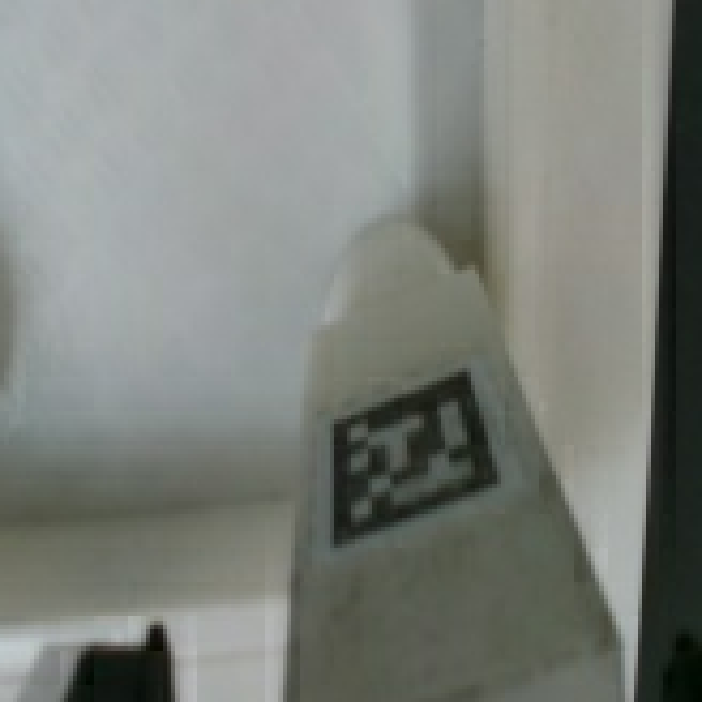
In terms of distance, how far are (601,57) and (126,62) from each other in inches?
3.62

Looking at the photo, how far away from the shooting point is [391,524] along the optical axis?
7.9 cm

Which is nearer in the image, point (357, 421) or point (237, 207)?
point (357, 421)

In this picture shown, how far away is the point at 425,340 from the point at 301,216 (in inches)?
1.87

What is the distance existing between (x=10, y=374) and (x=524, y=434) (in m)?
0.12

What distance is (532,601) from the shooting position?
0.214ft

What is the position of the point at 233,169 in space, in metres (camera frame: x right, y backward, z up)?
(-0.025, -0.143, 0.022)

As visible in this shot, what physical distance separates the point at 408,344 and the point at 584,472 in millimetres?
44

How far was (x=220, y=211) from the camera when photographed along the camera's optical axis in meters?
0.14

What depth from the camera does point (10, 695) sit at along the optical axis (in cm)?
14.2

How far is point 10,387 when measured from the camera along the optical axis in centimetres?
15.2

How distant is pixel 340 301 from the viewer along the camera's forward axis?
0.14 metres

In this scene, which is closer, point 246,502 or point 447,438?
point 447,438

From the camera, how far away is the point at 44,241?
14.6 cm

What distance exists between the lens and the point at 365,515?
0.265 ft

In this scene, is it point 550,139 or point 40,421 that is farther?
point 40,421

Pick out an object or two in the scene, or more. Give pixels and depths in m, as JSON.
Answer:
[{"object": "tagged block", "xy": [425, 507], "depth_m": 0.079}]

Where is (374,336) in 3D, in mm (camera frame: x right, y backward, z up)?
(4, -112, 1)
